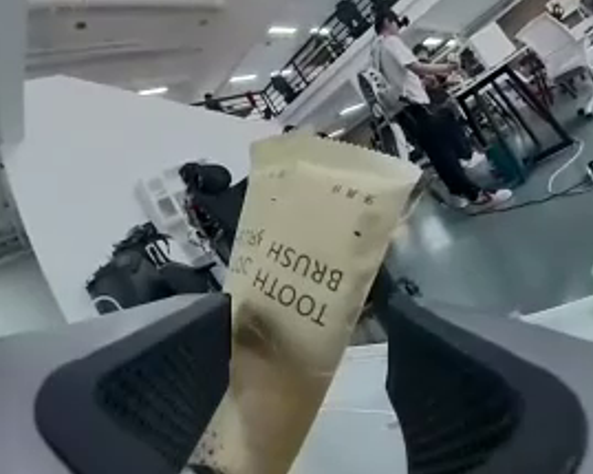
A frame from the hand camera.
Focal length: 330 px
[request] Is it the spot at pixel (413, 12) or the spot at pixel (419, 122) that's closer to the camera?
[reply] The spot at pixel (419, 122)
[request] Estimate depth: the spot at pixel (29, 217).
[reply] 2.43 meters
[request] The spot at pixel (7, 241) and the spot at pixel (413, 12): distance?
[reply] 7.67 meters
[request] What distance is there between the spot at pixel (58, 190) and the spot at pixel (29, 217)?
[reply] 0.45 meters
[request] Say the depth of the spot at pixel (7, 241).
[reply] 4.24 meters
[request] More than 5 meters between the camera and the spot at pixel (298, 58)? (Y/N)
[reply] Y
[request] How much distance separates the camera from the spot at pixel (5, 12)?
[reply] 1.15 meters
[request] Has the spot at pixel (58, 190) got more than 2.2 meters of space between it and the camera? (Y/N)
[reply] Y
